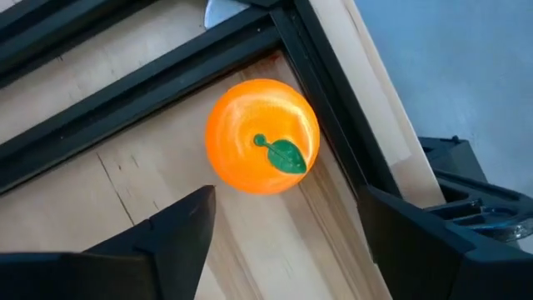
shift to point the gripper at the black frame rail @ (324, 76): Right: 0.6 inches, up: 1.8 inches
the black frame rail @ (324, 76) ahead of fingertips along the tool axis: 1.4 inches
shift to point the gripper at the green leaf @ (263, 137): Left: 0.5 inches, up: 1.0 inches
